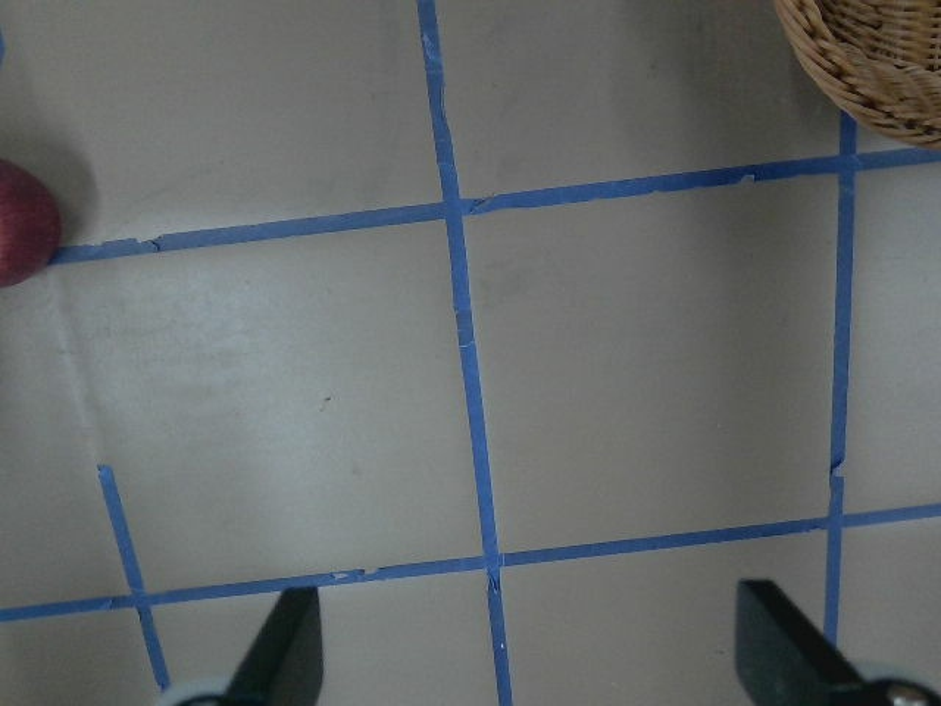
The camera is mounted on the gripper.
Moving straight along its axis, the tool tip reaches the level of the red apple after 22.5 cm.
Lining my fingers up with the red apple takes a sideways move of 25.5 cm left.
